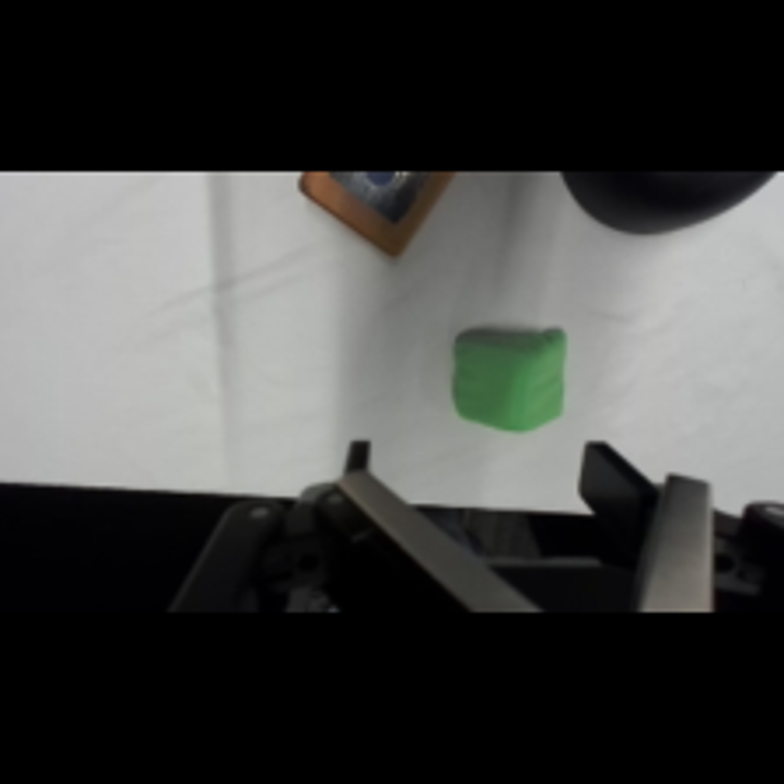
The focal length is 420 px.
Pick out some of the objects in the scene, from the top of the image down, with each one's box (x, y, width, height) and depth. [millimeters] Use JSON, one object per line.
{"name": "black round object", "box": [564, 172, 213, 62], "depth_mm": 315}
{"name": "wooden picture frame", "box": [301, 172, 154, 84], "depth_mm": 302}
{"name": "green cube", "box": [455, 329, 112, 101], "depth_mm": 354}

